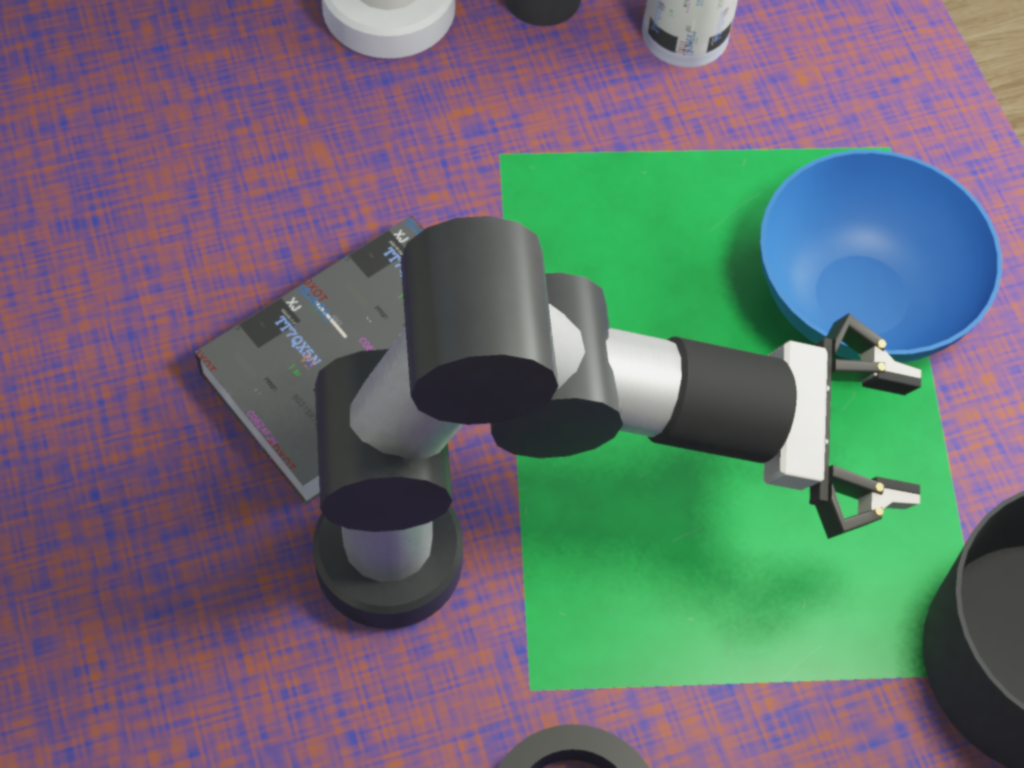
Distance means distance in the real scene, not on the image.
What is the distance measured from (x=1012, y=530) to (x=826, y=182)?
29.2cm

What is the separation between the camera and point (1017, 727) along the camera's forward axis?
1.079m

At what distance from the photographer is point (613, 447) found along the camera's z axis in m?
1.234

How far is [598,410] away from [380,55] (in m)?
0.504

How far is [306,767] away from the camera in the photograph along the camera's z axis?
1118 mm

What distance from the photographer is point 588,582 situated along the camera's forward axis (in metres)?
1.185

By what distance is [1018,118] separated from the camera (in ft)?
7.915

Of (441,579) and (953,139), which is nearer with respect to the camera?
(441,579)

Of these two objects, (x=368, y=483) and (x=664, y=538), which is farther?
(x=664, y=538)

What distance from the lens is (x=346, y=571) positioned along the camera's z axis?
1.144m

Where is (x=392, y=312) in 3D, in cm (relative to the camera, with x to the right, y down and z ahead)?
(-8.4, -5.1, 124.3)

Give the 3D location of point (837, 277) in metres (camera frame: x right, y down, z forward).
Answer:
(0.241, -0.079, 1.304)

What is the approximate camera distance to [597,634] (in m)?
1.168

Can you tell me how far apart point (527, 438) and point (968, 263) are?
1.429ft

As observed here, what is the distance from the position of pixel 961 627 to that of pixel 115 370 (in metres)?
0.603

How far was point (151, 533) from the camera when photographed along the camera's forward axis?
118.9cm

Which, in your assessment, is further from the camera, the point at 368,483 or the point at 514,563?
the point at 514,563

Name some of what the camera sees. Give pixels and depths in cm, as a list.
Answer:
- bowl (880, 252): 131.4 cm
